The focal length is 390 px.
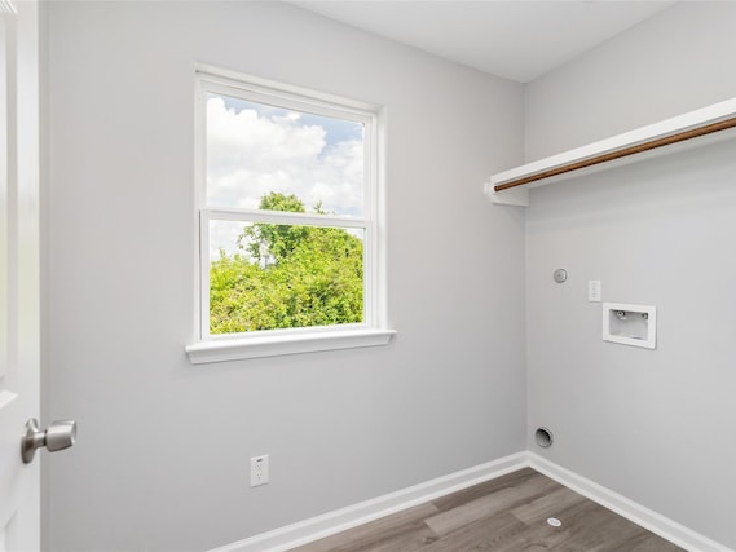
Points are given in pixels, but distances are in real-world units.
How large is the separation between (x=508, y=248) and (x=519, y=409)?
1047mm

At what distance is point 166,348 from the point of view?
156cm

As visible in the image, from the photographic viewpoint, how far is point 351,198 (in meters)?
2.07

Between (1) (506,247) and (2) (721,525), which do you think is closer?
(2) (721,525)

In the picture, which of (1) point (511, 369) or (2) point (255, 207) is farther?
(1) point (511, 369)

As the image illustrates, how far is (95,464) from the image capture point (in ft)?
4.77

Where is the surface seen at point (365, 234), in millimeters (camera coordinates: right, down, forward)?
(-12, -224, 2092)

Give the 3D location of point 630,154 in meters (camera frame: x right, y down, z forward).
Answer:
(1.15, -0.53, 1.67)

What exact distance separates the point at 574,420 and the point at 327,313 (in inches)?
62.5

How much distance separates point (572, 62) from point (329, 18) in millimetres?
1444

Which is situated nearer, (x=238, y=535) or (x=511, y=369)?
(x=238, y=535)

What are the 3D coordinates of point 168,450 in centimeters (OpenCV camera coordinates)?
(-80, 70, 157)

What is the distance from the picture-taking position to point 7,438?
0.59 meters

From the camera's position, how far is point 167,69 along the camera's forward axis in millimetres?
1559

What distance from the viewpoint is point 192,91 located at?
1.60 meters

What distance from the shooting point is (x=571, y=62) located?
2.27 meters

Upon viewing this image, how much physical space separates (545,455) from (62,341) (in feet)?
8.52

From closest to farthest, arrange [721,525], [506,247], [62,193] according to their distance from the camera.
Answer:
[62,193] < [721,525] < [506,247]

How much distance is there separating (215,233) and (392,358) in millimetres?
1076

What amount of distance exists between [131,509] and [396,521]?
120cm

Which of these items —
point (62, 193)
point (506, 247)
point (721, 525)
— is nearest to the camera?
point (62, 193)

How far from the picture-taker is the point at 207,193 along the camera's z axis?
173 centimetres

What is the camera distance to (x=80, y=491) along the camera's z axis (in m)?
1.43
